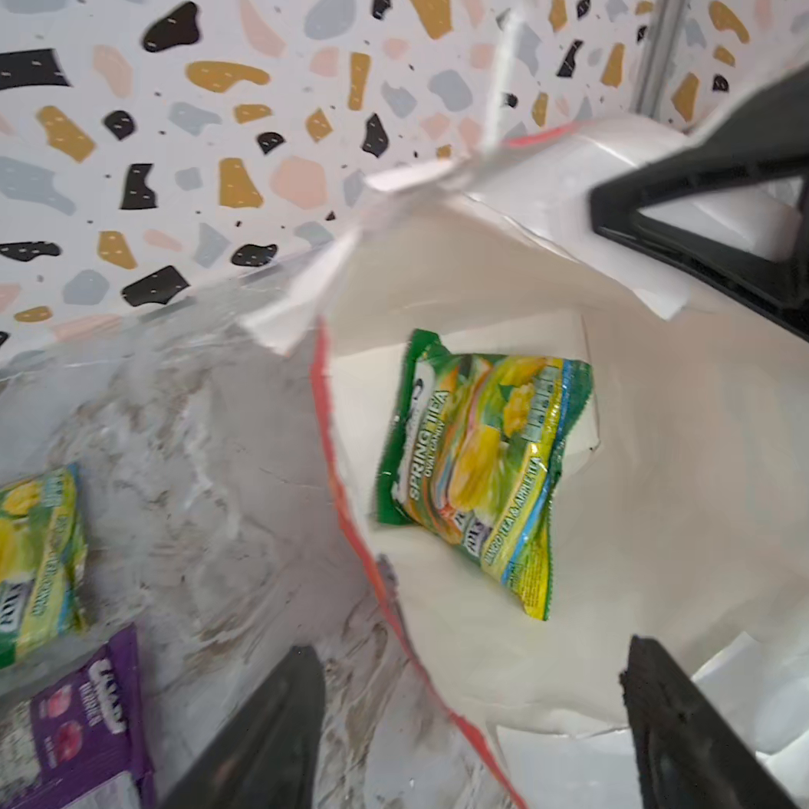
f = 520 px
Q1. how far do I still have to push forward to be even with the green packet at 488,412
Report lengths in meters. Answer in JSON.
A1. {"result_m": 0.193}

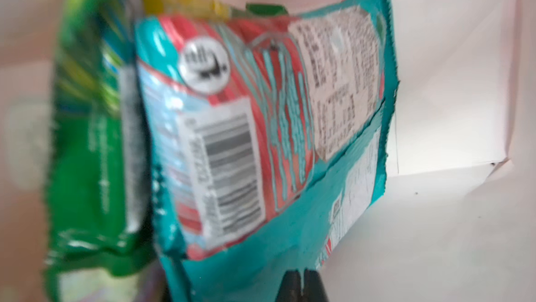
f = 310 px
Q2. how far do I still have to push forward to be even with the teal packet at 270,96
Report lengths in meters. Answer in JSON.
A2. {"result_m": 0.015}

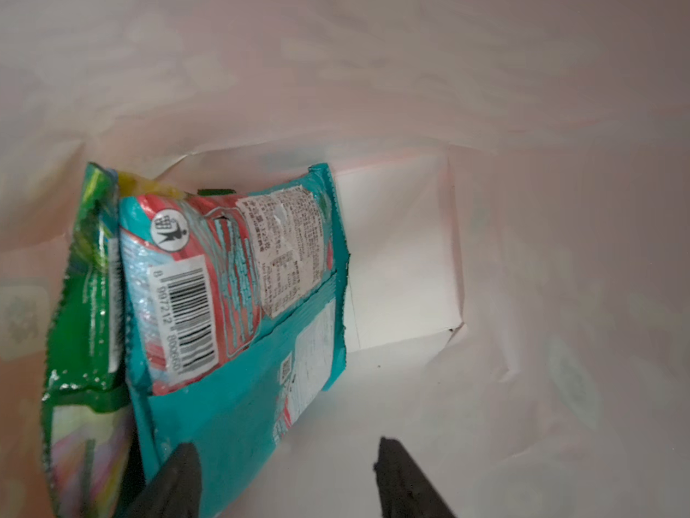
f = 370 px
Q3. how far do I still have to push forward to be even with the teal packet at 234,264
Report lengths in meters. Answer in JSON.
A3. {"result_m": 0.066}

